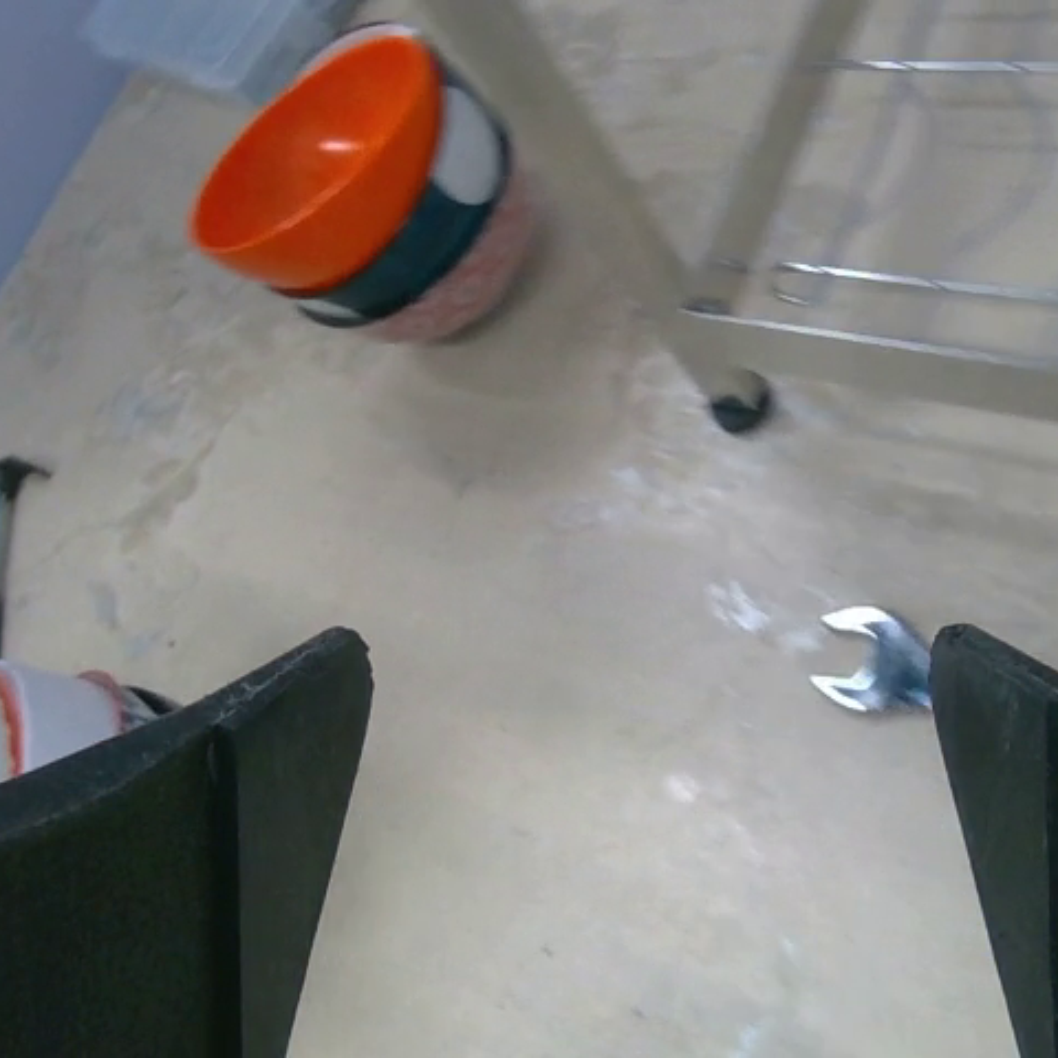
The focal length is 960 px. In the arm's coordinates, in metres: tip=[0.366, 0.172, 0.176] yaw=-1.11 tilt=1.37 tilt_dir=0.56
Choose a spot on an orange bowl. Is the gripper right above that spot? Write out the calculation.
Orange bowl: at (347, 109)
Spot straight below the gripper: (900, 813)
Error right in the image ≈ -0.168 m
Error up in the image ≈ 0.274 m
Image right, in the arm's axes = (cos(yaw), sin(yaw)) = (cos(-1.11), sin(-1.11)) = (0.445, -0.896)
Image up, in the arm's axes = (-sin(yaw), cos(yaw)) = (0.896, 0.445)
Move = error right × image right + error up × image up = -0.168 × (0.445, -0.896) + 0.274 × (0.896, 0.445) = (0.171, 0.272) m
New position = tip + move = (0.366, 0.172) + (0.171, 0.272) = (0.537, 0.444) m
Length of the move = √(0.171² + 0.272²) = 0.321 m
Lined up (within 0.02 m)? 0.321 ≥ 0.02, so no
